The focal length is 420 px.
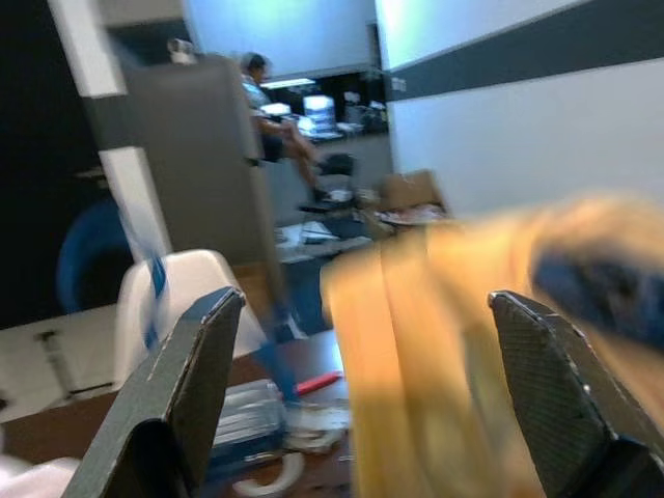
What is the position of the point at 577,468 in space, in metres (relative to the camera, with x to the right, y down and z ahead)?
(0.043, 0.039, 0.074)

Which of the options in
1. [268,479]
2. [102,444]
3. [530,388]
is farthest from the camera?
[268,479]

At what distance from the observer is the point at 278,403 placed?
1.721 ft

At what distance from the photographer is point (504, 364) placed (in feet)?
0.353

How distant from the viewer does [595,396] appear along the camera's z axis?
7.1cm

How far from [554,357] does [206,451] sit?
0.227ft

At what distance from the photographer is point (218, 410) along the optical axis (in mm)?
90

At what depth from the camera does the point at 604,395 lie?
0.232 feet

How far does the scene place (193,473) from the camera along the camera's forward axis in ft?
0.241

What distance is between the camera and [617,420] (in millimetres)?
67

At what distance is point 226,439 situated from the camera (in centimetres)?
44.0

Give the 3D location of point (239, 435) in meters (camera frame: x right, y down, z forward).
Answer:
(-0.100, 0.197, 0.442)

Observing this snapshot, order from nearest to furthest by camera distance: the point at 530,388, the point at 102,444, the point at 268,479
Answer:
the point at 102,444
the point at 530,388
the point at 268,479

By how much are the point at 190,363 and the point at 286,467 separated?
41.6cm

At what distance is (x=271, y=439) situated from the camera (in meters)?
0.447

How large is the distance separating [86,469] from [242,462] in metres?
0.432

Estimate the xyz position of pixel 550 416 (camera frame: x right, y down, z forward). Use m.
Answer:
(0.042, 0.033, 0.082)

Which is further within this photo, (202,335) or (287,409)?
(287,409)

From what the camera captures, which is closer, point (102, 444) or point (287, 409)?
point (102, 444)

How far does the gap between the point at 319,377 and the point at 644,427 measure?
531mm

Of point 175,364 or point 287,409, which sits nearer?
point 175,364
